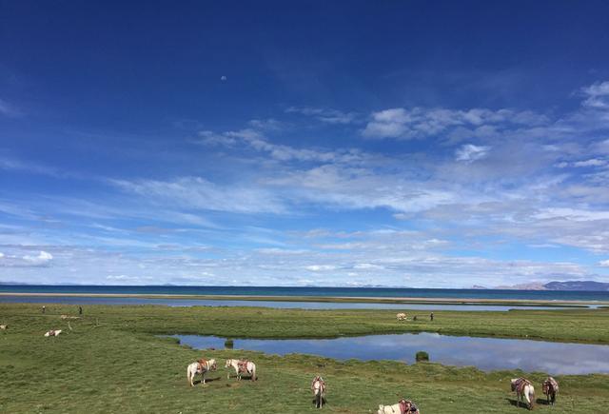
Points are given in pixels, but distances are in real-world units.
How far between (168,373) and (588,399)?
101 feet

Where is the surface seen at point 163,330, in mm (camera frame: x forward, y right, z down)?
(58875, -22139, 19381)

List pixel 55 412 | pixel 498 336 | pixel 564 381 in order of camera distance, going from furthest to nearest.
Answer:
1. pixel 498 336
2. pixel 564 381
3. pixel 55 412

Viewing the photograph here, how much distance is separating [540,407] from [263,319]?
58.4 m

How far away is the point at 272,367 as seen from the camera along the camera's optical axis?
34562 millimetres

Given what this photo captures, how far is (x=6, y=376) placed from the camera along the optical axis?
28.5 metres

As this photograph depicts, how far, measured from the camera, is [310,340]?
5375cm

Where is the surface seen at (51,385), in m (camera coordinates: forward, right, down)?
(26.48, -17.81, 12.61)

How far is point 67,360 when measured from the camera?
34.6 metres

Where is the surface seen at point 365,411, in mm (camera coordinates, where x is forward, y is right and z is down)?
(21703, 3545, 11816)

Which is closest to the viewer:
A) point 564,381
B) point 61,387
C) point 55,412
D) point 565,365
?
point 55,412

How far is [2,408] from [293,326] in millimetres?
46002

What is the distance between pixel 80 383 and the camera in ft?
89.6

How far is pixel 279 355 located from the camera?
41906mm

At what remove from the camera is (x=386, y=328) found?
63969mm

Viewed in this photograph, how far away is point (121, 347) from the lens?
40.2m

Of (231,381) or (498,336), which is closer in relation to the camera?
(231,381)

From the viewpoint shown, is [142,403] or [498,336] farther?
[498,336]

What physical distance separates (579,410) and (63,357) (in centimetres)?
4148

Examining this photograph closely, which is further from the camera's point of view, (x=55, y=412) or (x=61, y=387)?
(x=61, y=387)

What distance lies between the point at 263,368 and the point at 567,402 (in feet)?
74.6

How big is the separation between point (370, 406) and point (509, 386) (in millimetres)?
14597

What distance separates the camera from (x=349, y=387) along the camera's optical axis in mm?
27031
